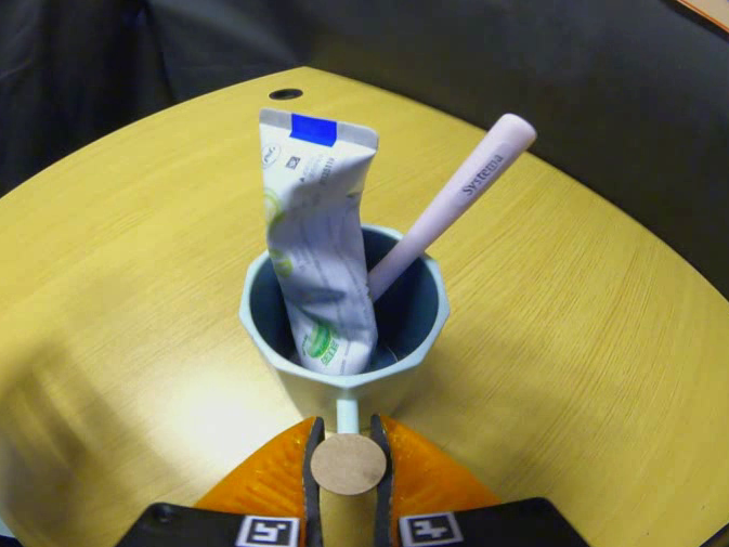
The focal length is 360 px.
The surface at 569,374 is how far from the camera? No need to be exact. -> roughly 21 cm
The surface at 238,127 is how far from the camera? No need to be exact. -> roughly 42 cm
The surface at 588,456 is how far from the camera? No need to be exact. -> roughly 17 cm
